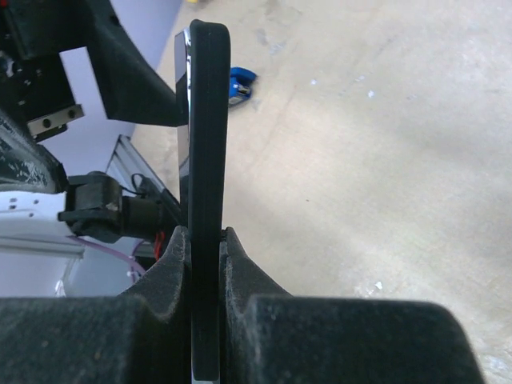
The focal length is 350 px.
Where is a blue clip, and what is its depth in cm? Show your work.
Pixel: (242, 78)
Endpoints: (241, 103), (243, 69)
Apparent size = sqrt((243 - 241)^2 + (103 - 69)^2) = 34 px
Actual size ≈ 4.0 cm
Distance = focal length * actual size / apparent size = 350 * 4.0 / 34 = 41.2 cm
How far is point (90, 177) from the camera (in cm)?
47.5
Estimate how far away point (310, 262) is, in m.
0.33
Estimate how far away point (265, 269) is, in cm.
37.2
